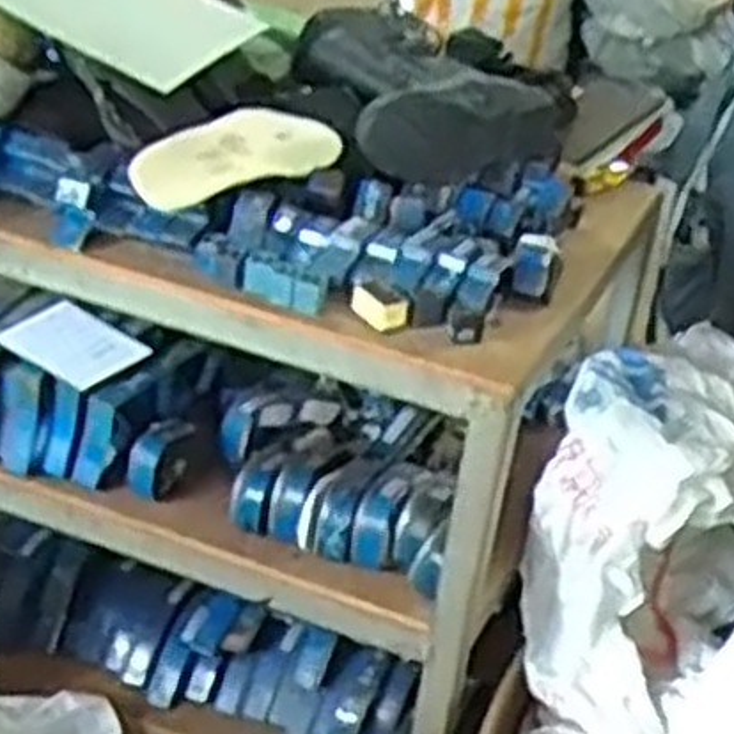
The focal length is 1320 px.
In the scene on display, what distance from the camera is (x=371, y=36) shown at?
1.538 m

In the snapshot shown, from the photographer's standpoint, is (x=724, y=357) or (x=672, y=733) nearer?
(x=672, y=733)

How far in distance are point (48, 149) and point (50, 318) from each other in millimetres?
214

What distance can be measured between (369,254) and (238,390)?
0.311 metres

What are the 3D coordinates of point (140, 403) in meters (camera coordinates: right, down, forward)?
(-0.234, 0.039, 1.401)

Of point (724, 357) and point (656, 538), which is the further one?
point (724, 357)

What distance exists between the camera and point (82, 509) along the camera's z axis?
1.404m

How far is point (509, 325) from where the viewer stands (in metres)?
1.254

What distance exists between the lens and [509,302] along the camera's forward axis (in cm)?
128.2

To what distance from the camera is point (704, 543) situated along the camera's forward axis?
5.362ft

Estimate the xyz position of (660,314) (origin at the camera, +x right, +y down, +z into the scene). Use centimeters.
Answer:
(42.0, -7.4, 187.6)

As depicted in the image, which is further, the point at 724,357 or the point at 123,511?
the point at 724,357

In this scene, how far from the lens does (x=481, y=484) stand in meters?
1.223

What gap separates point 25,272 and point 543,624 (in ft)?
2.147

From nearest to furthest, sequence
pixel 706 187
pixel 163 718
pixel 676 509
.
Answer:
pixel 676 509 < pixel 163 718 < pixel 706 187

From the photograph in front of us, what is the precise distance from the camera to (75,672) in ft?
5.258

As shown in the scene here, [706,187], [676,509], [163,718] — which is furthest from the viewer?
[706,187]

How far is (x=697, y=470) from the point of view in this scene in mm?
1358

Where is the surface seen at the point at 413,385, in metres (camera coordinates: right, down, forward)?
(0.043, 0.017, 1.197)

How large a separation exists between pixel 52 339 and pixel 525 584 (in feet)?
1.893

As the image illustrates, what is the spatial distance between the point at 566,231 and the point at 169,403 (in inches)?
18.18

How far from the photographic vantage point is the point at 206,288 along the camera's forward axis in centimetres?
125.5

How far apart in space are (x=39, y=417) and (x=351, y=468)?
0.326 metres
